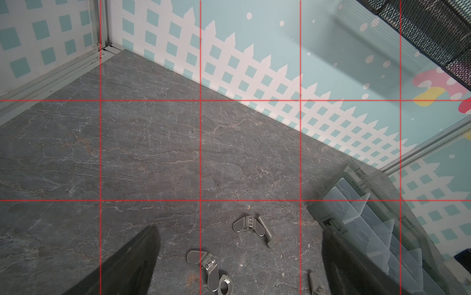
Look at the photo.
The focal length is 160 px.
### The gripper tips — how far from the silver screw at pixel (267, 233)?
About 0.232 meters.

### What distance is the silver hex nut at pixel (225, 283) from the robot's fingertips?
The gap is 0.190 meters.

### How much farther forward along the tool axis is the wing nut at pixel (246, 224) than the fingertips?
That'd be 0.140 meters.

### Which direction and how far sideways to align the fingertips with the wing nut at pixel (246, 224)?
0.016 meters to the right or so.

